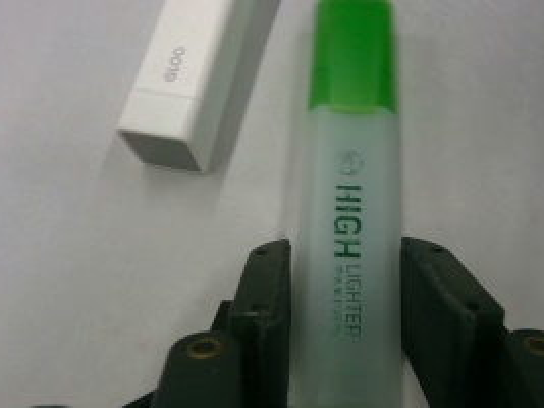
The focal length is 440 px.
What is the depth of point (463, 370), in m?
0.069
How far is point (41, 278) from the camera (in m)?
0.115
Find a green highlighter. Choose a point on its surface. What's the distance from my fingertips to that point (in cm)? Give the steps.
Where the fingertips would meet: pixel (349, 270), depth ≈ 11.2 cm
Green highlighter: pixel (349, 235), depth ≈ 9.0 cm
Ahead = object depth - fingertip depth = 9.0 - 11.2 = -2.2 cm
Right of the fingertips ≈ -0.2 cm
Down from the fingertips ≈ -0.8 cm
Total distance = √(ahead² + right² + down²) = √((-2.2)² + (-0.2)² + (-0.8)²) = 2.3 cm
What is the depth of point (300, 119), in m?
0.131
